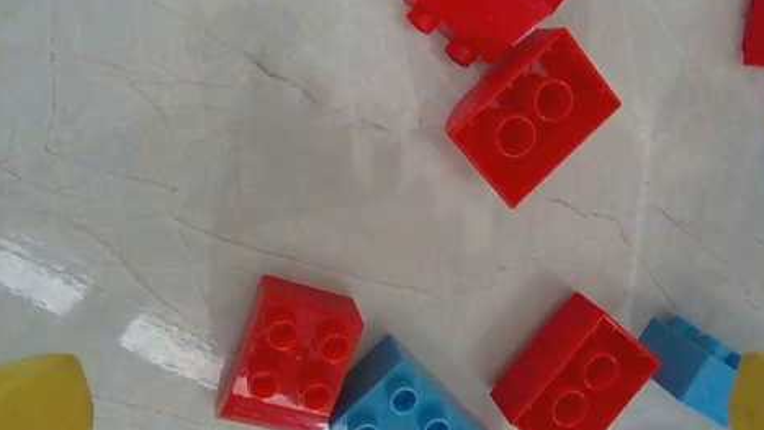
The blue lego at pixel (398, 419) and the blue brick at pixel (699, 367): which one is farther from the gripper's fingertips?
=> the blue brick
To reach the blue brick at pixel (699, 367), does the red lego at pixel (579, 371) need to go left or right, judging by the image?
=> right
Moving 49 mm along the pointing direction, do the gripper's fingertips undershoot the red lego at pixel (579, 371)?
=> yes
